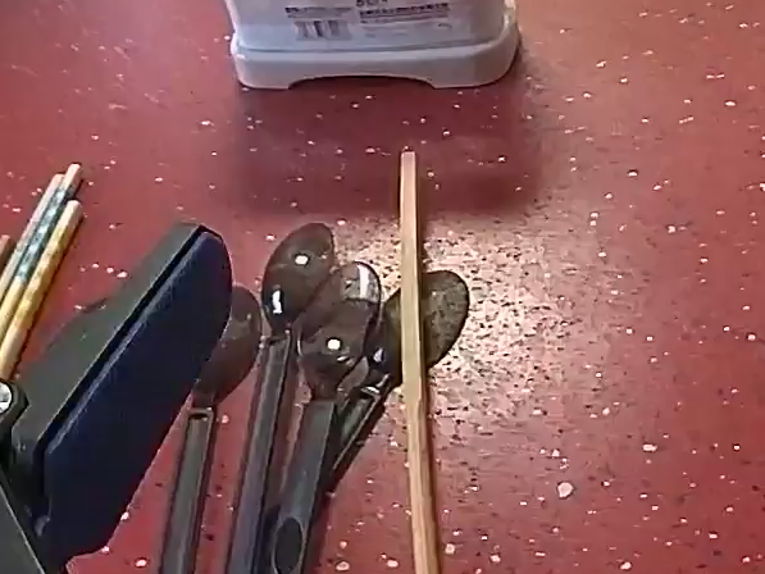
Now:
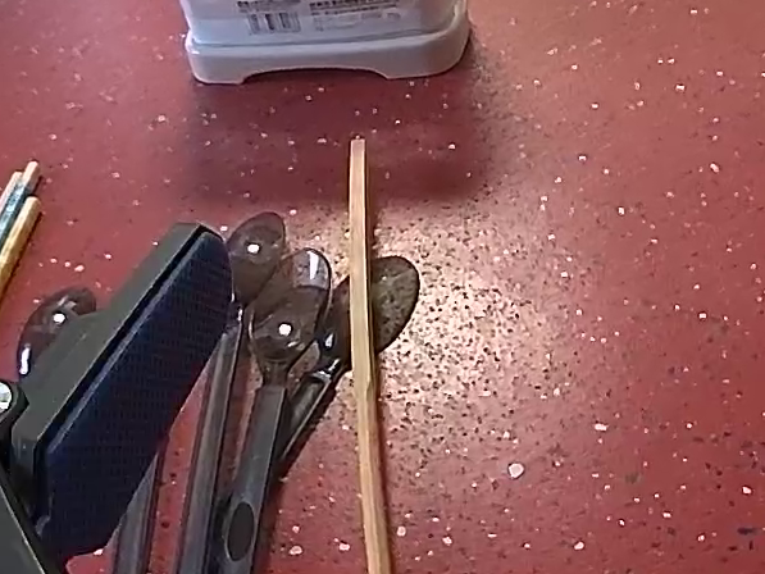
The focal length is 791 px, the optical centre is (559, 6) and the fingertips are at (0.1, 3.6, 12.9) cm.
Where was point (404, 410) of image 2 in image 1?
[453, 428]
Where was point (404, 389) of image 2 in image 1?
[454, 406]
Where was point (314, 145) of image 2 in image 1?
[363, 154]
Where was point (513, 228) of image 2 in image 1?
[564, 244]
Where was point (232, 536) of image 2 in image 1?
[279, 551]
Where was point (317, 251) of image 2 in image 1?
[366, 264]
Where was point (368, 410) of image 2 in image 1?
[418, 427]
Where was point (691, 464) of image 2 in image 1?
[738, 486]
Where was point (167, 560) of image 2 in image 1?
[212, 573]
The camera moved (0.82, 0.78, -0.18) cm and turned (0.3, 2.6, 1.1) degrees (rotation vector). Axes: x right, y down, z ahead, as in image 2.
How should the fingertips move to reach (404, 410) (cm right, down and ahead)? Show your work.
In image 1: (453, 428)
Lens distortion: too large to triangulate
Depth ≈ 22.5 cm
Right of the camera ≈ -5.0 cm
Down from the camera ≈ 12.9 cm
From the fingertips = (right, down, depth) - fingertips = (-5.0, 12.9, 22.5) - (0.1, 3.6, 12.9) = (-5.1, 9.3, 9.6) cm
Between the fingers? no
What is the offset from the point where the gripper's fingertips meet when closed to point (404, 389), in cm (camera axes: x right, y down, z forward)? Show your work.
In image 1: (454, 406)
Lens distortion: too large to triangulate
Depth ≈ 23.3 cm
Right of the camera ≈ -5.1 cm
Down from the camera ≈ 12.5 cm
From the fingertips = (right, down, depth) - fingertips = (-5.1, 12.5, 23.3) - (0.1, 3.6, 12.9) = (-5.2, 8.9, 10.4) cm
Between the fingers? no
